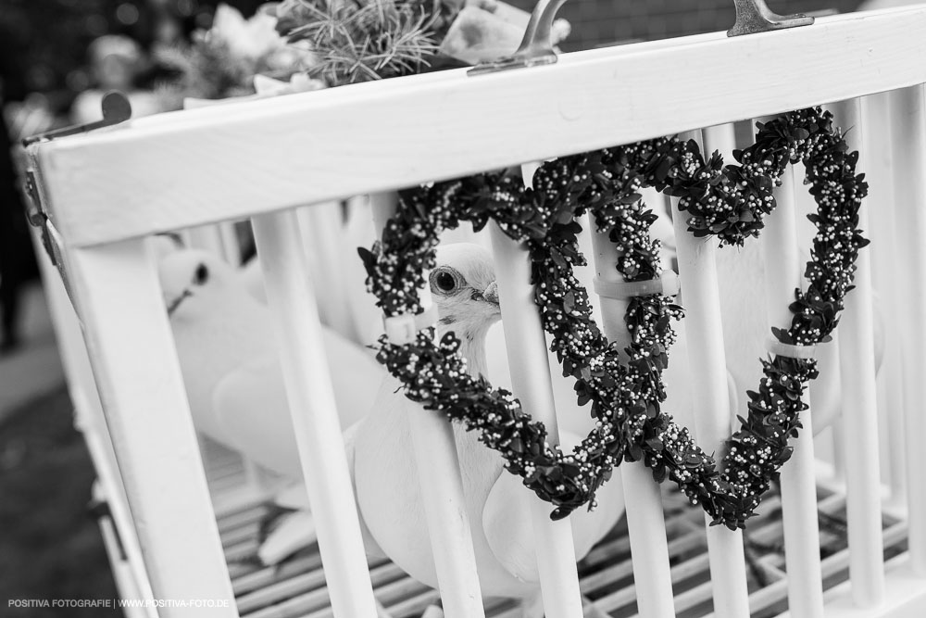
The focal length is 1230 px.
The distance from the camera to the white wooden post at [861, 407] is 19.4in.
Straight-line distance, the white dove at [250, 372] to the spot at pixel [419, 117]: 13.8in.
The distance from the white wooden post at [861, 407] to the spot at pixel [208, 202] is 11.0in.
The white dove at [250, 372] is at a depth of 27.3in.
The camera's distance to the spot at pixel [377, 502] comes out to 20.1in.
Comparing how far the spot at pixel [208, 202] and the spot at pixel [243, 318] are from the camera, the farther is the spot at pixel [243, 318].
